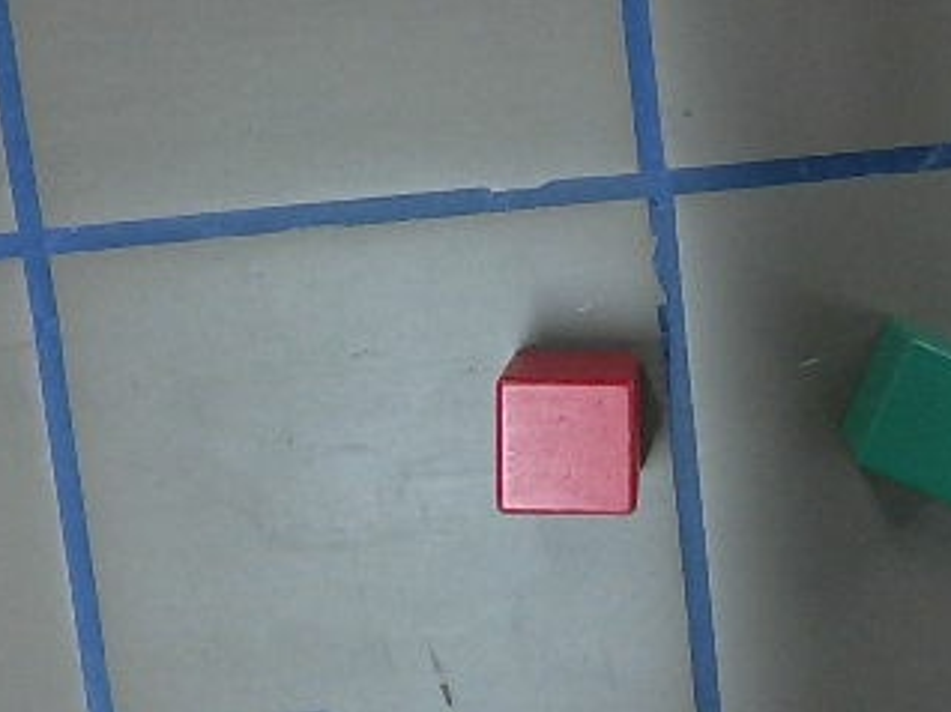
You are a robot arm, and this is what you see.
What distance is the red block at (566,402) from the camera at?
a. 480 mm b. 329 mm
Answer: a.
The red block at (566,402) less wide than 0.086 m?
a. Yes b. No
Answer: a.
